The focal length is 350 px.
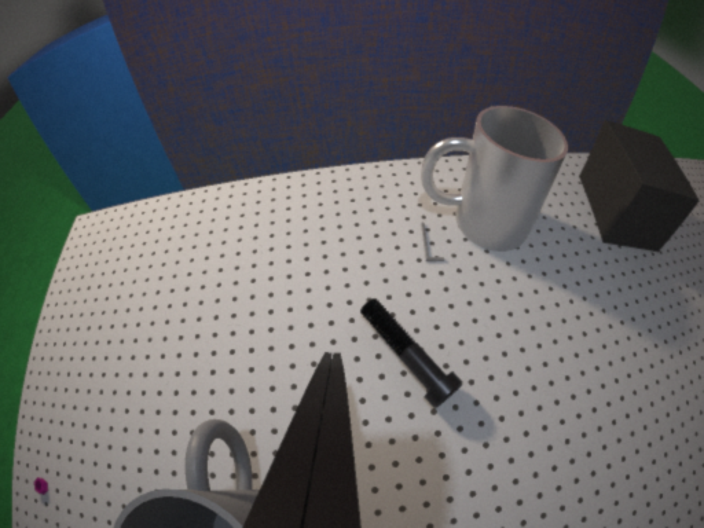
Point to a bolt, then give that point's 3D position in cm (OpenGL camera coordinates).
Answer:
[411, 354], at (3.8, -5.7, -21.6)

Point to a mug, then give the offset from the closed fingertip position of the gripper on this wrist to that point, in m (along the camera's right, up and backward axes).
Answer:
(198, 480), offset (-0.054, -0.046, 0.030)

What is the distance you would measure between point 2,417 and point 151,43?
4.988 feet

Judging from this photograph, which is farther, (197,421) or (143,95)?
(143,95)

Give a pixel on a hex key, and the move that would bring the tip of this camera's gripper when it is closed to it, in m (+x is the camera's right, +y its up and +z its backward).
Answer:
(425,246), offset (0.068, 0.056, -0.139)

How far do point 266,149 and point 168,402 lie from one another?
22.02 inches

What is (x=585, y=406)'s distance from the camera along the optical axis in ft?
0.66

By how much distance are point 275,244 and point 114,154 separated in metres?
1.31

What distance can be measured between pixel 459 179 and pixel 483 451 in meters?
0.25

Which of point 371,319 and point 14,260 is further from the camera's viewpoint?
point 14,260

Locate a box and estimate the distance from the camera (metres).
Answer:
(635,189), 0.225 metres

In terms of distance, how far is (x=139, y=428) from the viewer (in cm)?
20.7

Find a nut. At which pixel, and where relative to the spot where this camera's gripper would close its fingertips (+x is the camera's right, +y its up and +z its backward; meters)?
[40, 486], offset (-0.251, -0.143, -0.023)

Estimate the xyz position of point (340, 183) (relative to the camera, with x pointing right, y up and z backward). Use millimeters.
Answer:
(-11, 78, -336)

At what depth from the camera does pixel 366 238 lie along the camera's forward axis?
29.5cm

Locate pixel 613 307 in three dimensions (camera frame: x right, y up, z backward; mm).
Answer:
(224, -37, -243)

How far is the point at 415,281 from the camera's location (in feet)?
0.88

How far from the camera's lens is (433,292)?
26.3cm

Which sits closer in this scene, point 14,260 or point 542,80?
point 542,80

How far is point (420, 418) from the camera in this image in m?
0.21

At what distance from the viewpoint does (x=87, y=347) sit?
0.802ft

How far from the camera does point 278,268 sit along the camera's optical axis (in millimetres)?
282
